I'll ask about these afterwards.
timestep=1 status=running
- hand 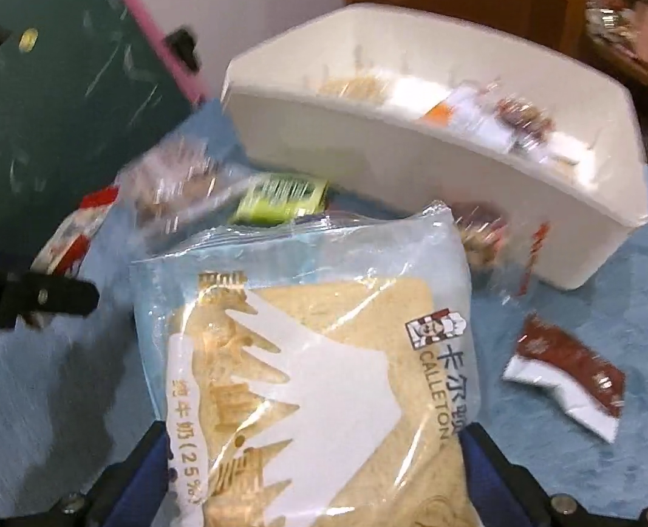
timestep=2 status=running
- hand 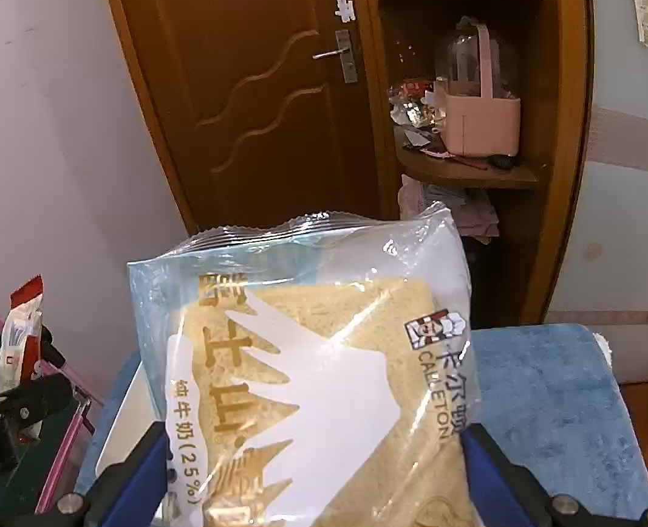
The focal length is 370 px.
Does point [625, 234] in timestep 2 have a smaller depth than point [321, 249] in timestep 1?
no
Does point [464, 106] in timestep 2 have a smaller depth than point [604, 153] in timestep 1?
no
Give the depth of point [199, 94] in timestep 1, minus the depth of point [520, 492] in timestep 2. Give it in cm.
56.4 cm
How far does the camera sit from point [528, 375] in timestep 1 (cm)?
roughly 17.2 cm
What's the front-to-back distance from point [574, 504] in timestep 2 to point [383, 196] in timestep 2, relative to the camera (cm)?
roughly 132.4 cm
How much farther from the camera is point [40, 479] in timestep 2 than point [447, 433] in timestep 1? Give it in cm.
33.0 cm
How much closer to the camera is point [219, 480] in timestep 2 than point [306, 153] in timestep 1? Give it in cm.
17.1 cm
